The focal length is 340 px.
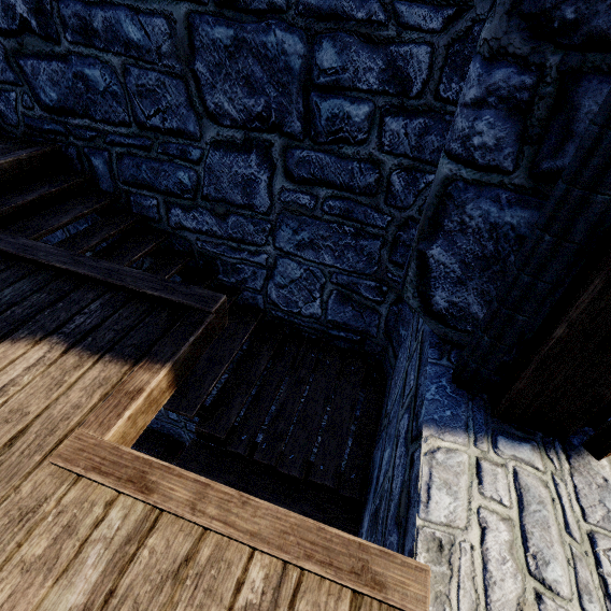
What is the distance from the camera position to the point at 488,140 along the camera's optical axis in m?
1.48

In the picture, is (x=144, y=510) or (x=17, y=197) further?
(x=17, y=197)

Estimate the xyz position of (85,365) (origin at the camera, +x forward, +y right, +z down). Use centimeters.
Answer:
(179, -114, 31)

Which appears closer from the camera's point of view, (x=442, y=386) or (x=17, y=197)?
(x=442, y=386)

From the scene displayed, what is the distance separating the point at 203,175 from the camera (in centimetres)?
384

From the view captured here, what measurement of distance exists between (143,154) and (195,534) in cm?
395

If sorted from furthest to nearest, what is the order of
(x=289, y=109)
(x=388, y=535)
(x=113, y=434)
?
(x=289, y=109), (x=388, y=535), (x=113, y=434)

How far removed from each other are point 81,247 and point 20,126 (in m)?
1.93

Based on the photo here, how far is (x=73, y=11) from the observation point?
3.29 m

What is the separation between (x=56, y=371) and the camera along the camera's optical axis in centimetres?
174

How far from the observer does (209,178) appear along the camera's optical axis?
12.6ft

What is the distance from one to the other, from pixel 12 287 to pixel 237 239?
2343 mm

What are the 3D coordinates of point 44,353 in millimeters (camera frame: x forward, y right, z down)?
(1825, -1376, 255)

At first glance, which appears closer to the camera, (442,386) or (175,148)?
(442,386)

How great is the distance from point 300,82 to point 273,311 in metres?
2.64

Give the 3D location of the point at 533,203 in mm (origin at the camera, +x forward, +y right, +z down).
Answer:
(1550, 1023, -454)

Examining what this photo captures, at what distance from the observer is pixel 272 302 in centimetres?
461

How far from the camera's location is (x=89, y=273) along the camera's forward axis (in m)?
2.28

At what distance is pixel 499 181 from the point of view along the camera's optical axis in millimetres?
1541

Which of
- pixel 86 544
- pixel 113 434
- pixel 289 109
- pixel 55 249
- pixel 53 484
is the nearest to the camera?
pixel 86 544

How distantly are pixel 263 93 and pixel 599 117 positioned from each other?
2.76 m

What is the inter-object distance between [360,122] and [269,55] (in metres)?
0.94

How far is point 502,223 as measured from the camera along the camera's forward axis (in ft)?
5.37
